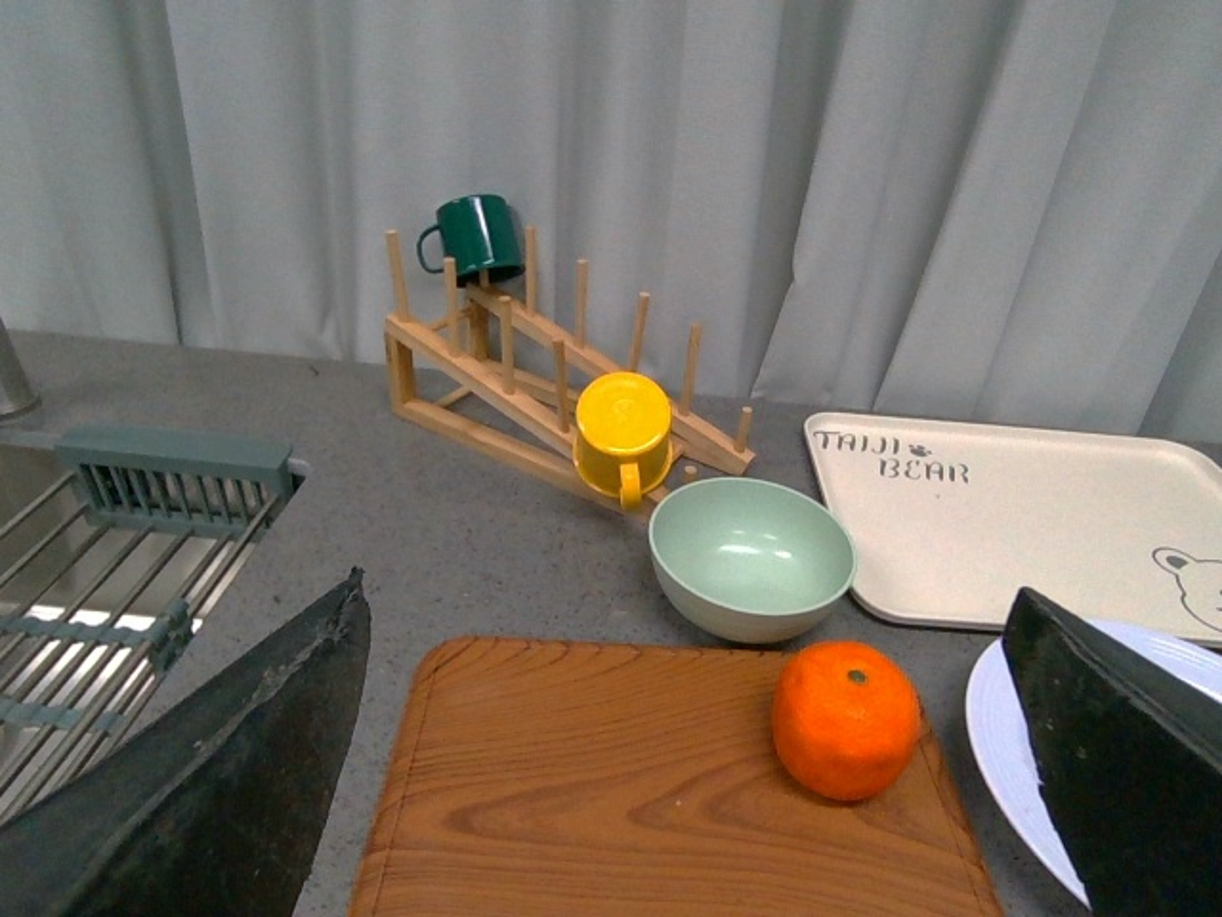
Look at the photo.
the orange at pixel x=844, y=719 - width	7 cm
